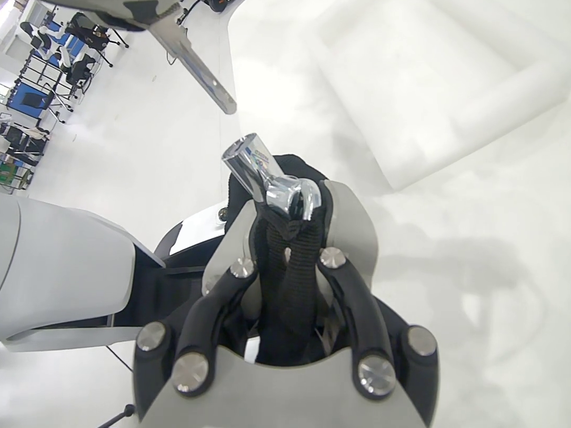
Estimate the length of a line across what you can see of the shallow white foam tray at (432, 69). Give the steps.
Physical size ≈ 17.0 cm
Edge pixels: (346, 109), (508, 11)
Size in the image = √((508 − 346)² + (109 − 11)²) = 189 px
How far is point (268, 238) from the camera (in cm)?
10.2
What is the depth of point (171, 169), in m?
1.821
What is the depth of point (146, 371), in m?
0.063
